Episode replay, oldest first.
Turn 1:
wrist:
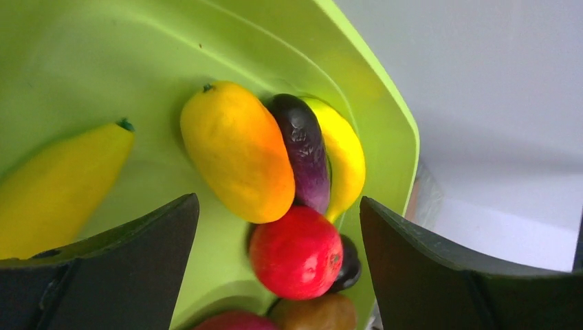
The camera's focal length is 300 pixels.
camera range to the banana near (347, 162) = 11.1 inches
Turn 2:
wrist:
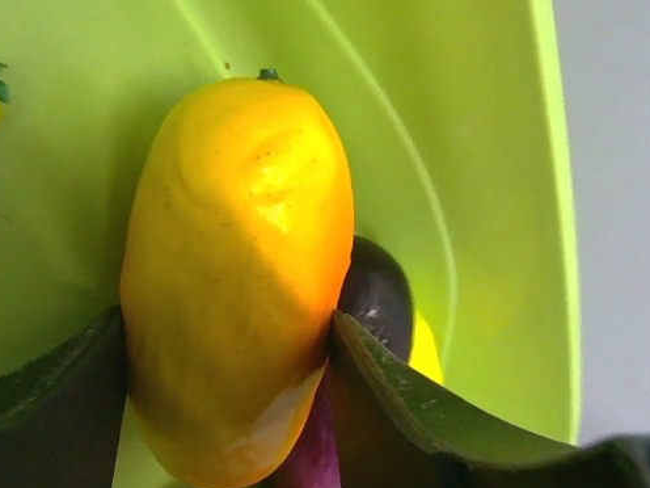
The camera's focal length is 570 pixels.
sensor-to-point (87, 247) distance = 5.5 inches
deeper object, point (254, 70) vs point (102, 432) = point (254, 70)
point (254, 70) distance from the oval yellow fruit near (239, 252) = 2.7 inches
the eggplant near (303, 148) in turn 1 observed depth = 8.6 inches
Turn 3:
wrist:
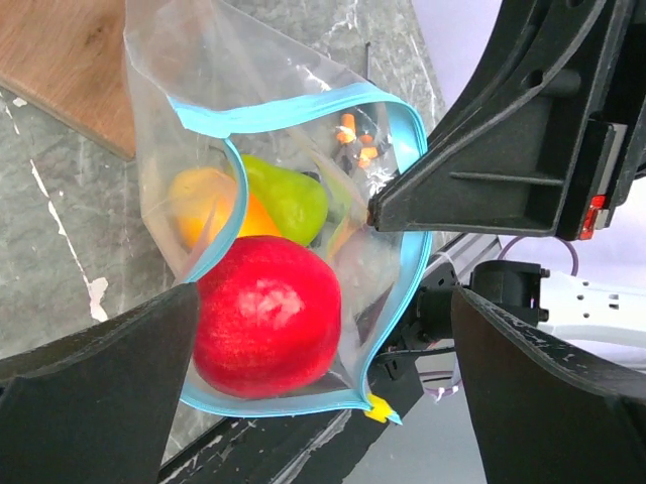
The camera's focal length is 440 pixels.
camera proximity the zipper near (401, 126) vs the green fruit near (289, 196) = the zipper
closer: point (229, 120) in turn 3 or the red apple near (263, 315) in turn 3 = point (229, 120) in turn 3
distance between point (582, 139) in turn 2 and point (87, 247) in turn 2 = 7.5 inches
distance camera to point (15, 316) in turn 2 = 5.1 inches
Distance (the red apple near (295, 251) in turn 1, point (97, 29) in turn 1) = 7.3 inches
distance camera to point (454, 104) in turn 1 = 13.8 inches
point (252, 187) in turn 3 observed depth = 12.8 inches
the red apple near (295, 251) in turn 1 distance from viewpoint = 9.0 inches
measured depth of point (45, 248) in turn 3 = 10.8 inches
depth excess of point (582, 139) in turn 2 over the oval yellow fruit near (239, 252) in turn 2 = 4.7 inches
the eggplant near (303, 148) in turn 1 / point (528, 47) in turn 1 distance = 7.5 inches
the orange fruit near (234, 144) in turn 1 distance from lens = 6.4 inches
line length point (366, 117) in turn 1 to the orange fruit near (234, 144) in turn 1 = 5.7 inches
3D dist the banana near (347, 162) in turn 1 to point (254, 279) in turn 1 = 5.5 inches
